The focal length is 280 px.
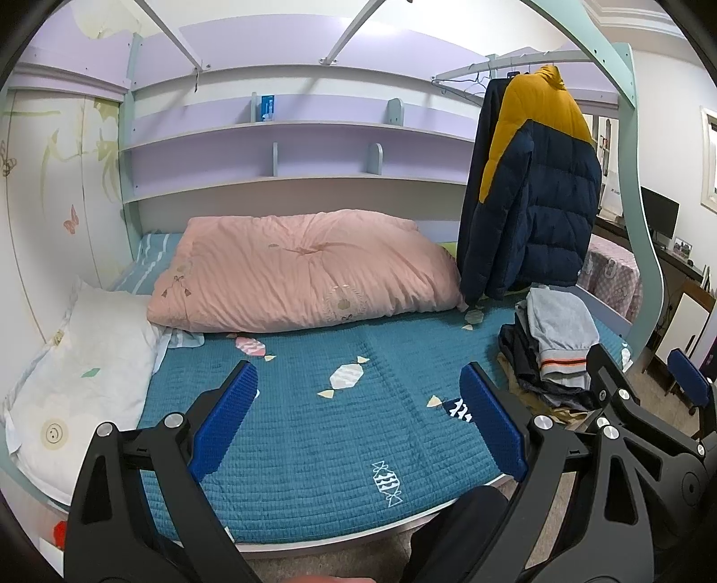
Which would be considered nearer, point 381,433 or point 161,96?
point 381,433

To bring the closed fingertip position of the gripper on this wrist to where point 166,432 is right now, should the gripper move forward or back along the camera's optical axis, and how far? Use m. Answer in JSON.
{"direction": "back", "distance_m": 0.073}

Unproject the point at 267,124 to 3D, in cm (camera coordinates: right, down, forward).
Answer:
(-36.2, -66.0, 92.3)

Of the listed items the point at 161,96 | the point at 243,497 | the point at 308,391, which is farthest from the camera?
the point at 161,96

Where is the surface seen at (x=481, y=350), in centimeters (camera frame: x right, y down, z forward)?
(36.3, 18.2, 74.2)

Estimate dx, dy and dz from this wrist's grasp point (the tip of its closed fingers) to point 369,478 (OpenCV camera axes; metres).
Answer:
(0.022, 0.309, 0.284)

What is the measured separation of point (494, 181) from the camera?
1.975 feet

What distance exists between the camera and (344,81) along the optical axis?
1.00 metres

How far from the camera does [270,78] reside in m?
0.90

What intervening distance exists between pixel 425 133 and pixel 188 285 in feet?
3.81

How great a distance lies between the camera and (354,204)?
124.2cm

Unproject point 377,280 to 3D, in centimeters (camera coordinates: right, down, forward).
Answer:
(5.7, -2.5, 77.8)

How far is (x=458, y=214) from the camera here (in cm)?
141.1

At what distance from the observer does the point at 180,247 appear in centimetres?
81.6

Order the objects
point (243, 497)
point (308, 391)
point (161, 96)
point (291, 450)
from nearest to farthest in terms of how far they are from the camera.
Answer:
point (243, 497), point (291, 450), point (308, 391), point (161, 96)

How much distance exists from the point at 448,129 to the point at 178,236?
144.1cm

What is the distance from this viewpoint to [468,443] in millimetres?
474

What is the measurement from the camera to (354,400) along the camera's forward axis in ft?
1.92

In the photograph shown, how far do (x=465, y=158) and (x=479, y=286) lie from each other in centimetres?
89.8

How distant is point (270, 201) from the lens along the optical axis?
3.724 ft

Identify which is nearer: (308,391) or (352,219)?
(308,391)

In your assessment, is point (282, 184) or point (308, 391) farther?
point (282, 184)

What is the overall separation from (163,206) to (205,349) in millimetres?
795

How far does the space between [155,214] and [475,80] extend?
1727 millimetres

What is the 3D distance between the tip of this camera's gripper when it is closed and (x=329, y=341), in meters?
0.65

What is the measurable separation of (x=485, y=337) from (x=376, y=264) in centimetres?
41.7

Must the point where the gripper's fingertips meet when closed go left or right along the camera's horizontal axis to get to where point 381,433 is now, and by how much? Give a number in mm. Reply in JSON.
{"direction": "right", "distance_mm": 49}
